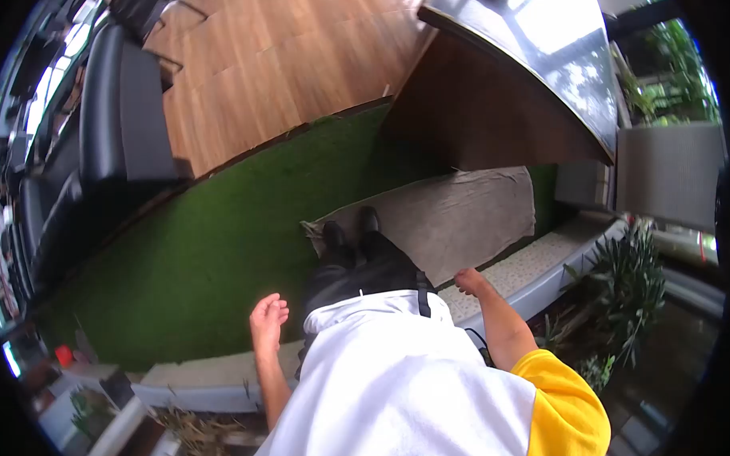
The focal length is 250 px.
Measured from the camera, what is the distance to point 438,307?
490 mm

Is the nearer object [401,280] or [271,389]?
[271,389]

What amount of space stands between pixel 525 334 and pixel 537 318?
3.468 feet

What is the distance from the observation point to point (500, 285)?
1.180m

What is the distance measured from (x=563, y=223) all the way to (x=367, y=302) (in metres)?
1.717

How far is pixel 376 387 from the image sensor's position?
0.242 m

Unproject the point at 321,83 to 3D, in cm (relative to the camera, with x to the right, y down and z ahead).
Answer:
(-23.2, -77.3, 114.5)

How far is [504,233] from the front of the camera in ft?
4.564

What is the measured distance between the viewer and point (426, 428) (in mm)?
159

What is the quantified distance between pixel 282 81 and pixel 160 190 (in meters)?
0.967

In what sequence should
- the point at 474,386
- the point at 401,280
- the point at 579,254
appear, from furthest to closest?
the point at 579,254 → the point at 401,280 → the point at 474,386

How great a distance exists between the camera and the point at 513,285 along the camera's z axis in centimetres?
112.4

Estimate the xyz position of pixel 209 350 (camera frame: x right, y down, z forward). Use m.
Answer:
(-1.080, 0.871, 1.321)

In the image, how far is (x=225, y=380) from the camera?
110.6 cm

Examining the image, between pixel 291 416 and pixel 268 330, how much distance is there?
8.86 inches

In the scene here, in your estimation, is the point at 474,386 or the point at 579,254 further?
the point at 579,254

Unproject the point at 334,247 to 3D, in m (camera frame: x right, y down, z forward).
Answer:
(-0.153, 0.098, 1.248)

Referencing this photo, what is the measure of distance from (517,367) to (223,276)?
57.24 inches

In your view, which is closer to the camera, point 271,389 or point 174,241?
point 271,389

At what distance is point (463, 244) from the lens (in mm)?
1353

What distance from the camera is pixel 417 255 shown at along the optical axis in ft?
4.282

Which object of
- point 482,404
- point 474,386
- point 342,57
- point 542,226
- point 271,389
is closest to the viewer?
point 482,404

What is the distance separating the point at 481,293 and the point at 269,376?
499 mm
